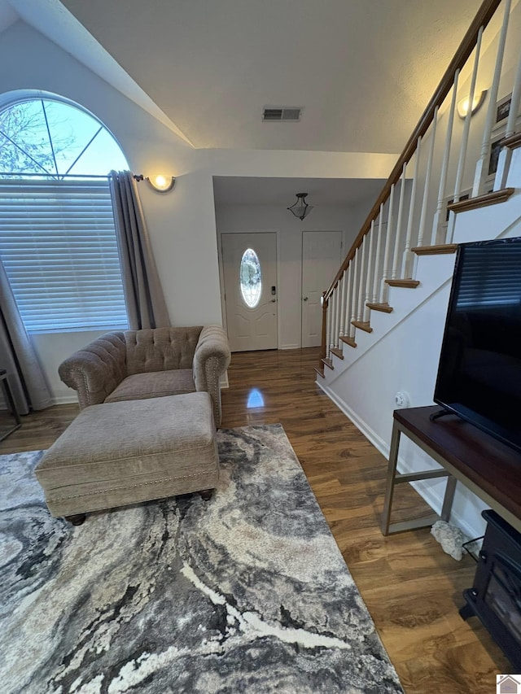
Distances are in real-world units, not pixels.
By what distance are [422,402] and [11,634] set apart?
7.09ft

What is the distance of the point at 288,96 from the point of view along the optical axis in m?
2.30

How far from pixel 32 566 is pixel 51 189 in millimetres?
3021

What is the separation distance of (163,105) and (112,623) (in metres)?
3.36

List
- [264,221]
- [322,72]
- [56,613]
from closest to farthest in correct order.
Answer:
[56,613] → [322,72] → [264,221]

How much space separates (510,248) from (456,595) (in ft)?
4.55

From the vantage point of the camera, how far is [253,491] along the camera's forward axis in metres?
1.72

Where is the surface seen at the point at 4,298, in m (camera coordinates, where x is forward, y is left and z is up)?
(2.60, 2.42, 0.46)

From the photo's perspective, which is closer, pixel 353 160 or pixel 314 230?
pixel 353 160

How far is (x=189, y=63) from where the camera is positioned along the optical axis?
2.00 metres

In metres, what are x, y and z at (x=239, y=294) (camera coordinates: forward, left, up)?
(4.42, 0.33, 0.84)

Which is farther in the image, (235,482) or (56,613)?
(235,482)

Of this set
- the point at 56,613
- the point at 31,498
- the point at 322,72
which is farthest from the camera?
the point at 322,72

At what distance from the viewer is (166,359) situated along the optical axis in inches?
108

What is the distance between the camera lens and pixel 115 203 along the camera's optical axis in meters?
2.61

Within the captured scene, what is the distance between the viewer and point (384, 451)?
2.02m

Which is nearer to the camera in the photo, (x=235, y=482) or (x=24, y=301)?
(x=235, y=482)

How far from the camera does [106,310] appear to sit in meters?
3.01

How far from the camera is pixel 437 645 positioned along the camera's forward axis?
1.00 meters

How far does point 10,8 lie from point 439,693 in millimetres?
4604

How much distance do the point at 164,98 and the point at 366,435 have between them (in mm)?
3211

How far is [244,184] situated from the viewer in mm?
3068

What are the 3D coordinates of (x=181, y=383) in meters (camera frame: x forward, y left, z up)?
(2.35, 0.67, -0.31)
